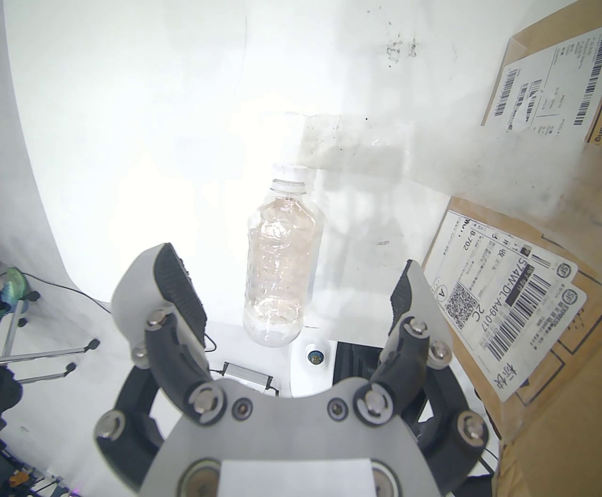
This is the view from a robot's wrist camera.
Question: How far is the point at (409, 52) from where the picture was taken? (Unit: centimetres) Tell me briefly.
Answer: 16.8 cm.

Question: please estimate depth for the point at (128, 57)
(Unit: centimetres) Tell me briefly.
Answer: 19.1 cm, roughly.

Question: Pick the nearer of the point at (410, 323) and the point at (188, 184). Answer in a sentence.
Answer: The point at (410, 323) is in front.

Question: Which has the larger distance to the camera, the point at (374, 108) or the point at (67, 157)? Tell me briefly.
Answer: The point at (67, 157), by depth.

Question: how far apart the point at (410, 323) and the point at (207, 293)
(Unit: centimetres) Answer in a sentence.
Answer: That's roughly 26.6 cm.

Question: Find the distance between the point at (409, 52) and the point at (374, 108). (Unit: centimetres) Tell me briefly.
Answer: Approximately 4.7 cm.

